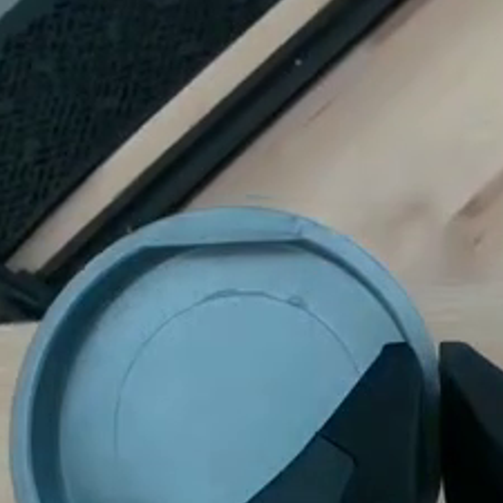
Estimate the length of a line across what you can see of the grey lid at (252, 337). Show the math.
Real size ≈ 6.3 cm
Edges: (12, 462), (383, 269)
Size in pixels = √((383 - 12)² + (462 - 269)²) = 418 px
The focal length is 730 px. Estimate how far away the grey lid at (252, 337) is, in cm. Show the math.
Depth = focal length × real size / size in pixels = 730 × 6.3 / 418 = 11.0 cm
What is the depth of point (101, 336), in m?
0.116
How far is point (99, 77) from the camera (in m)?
0.663
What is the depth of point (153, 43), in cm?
66.3
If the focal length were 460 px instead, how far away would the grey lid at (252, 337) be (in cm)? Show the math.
Depth = focal length × real size / size in pixels = 460 × 6.3 / 418 = 6.9 cm
